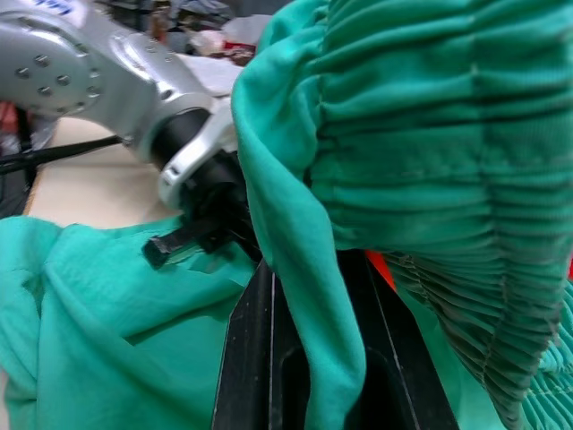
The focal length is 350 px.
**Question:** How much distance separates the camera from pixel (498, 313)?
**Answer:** about 2.8 inches

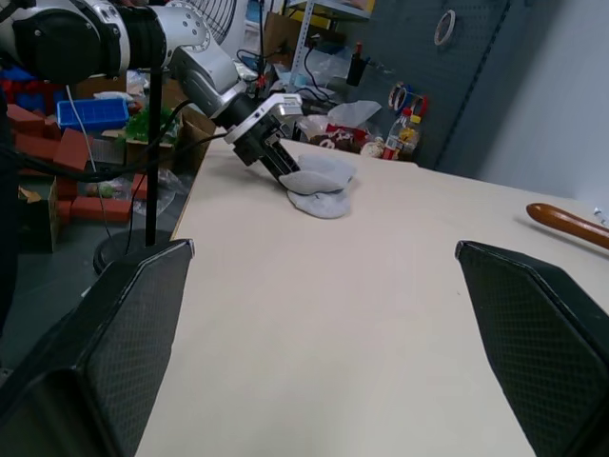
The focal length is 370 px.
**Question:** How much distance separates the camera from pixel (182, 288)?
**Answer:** about 3.8 inches

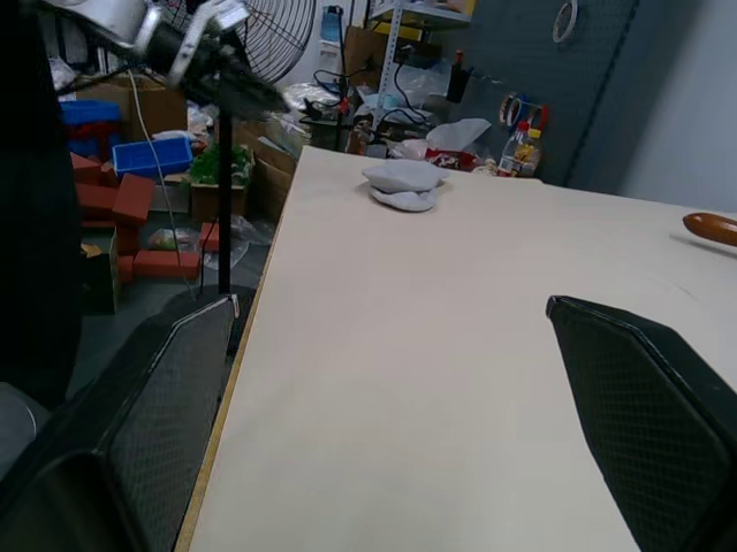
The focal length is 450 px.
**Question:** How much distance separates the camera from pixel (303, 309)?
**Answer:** about 11.7 inches

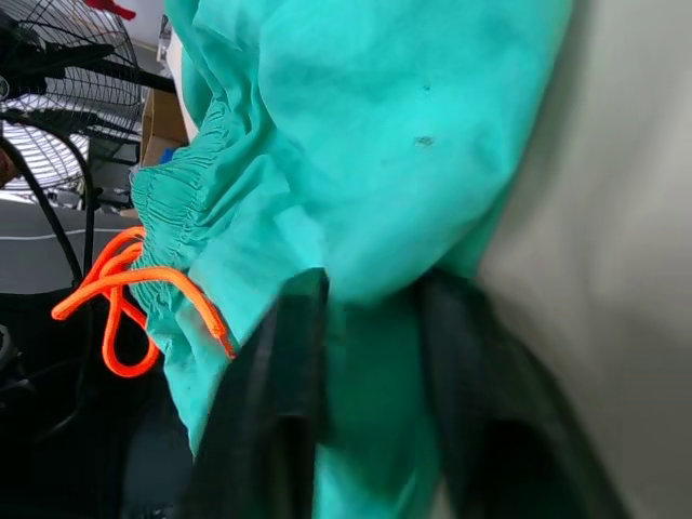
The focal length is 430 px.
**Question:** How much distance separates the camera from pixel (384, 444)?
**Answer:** about 3.2 inches

